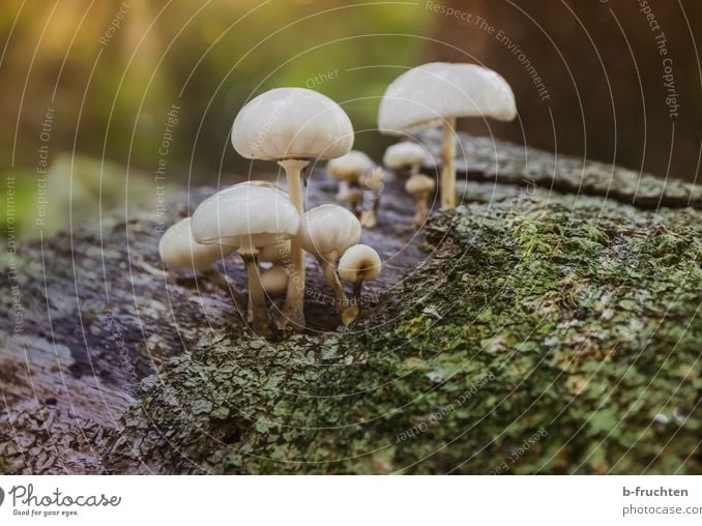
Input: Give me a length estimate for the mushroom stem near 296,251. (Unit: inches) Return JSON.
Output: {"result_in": 1.9}
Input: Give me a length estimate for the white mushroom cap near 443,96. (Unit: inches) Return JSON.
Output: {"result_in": 1.7}
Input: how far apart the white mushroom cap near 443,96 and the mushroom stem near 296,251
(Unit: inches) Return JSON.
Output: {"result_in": 2.8}
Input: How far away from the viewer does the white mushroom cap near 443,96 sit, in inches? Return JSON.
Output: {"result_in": 9.1}
